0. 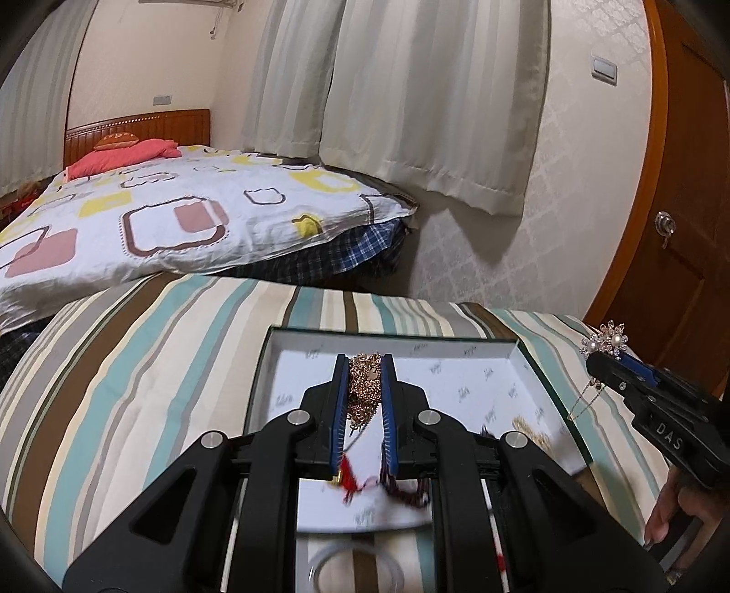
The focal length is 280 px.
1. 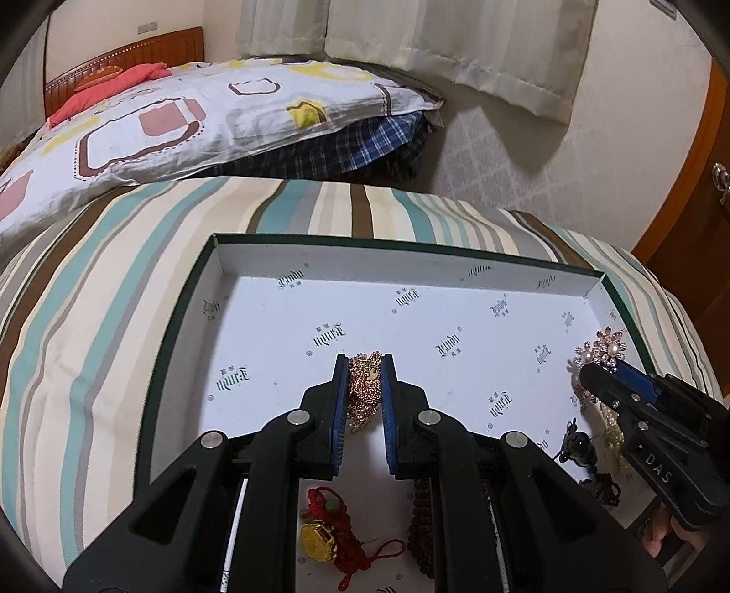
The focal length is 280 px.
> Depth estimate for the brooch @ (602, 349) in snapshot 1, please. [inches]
Close to 5.8 inches.
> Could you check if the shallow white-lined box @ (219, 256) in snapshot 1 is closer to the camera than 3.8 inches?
no
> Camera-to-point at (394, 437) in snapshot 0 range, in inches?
It's 2.8 inches away.
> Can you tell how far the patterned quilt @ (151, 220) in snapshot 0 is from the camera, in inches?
19.1 inches or so.
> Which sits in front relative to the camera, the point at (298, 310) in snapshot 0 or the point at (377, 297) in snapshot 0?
The point at (298, 310) in snapshot 0 is nearer.
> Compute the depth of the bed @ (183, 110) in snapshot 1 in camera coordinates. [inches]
Roughly 14.6 inches.
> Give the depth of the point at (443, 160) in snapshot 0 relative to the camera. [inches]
The camera is 33.0 inches from the point at (443, 160) in snapshot 0.
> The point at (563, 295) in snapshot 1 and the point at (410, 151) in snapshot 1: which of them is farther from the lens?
I think the point at (410, 151) in snapshot 1.
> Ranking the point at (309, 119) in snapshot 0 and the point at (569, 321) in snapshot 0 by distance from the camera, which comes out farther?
The point at (309, 119) in snapshot 0, it's more distant.
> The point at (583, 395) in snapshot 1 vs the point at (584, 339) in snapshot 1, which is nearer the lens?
The closer one is the point at (583, 395) in snapshot 1.
